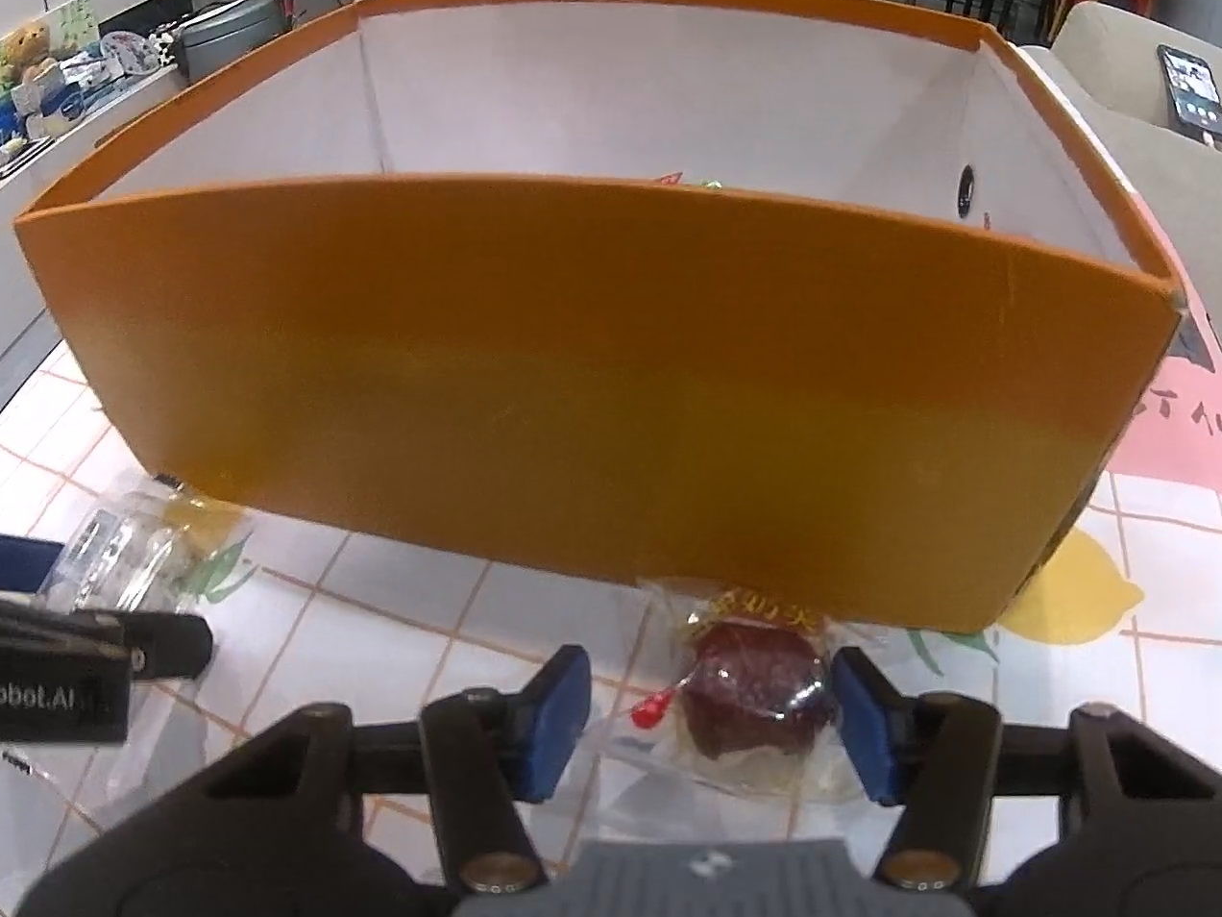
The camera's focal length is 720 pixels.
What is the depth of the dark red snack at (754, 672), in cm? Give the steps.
Actual span ≈ 2.3 cm
Edges: (752, 624), (758, 747)
Span in the image = √((758 − 752)² + (747 − 624)²) = 123 px
Depth = focal length × actual span ÷ span in the image = 720 × 2.3 ÷ 123 = 13.5 cm
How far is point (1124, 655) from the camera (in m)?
0.18
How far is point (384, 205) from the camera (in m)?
0.11
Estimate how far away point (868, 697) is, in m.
0.11
